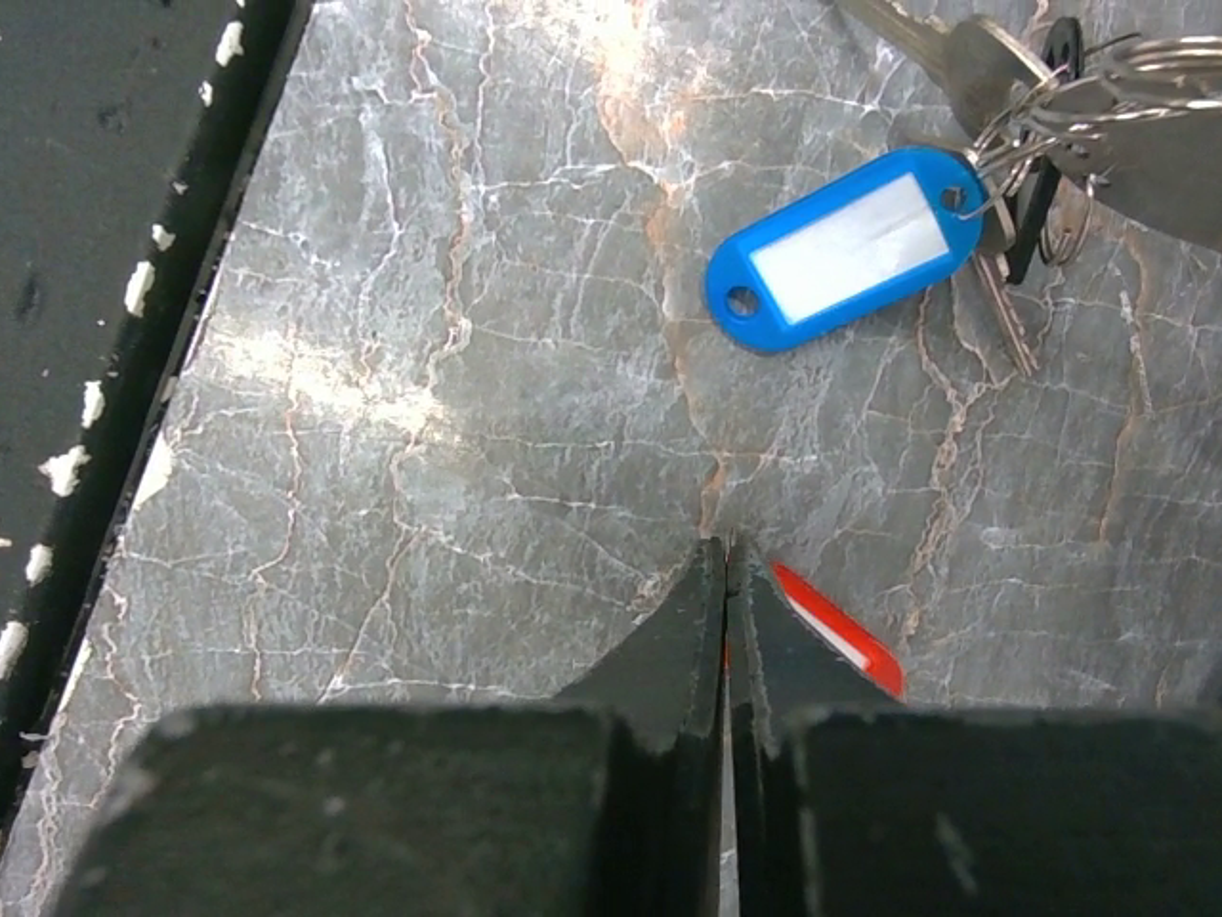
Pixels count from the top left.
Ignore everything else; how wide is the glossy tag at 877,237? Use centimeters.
Probably around 2.3 cm.
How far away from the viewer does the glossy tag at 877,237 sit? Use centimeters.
Maybe 14.1 cm.
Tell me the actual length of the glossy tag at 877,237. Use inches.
It measures roughly 2.0 in.
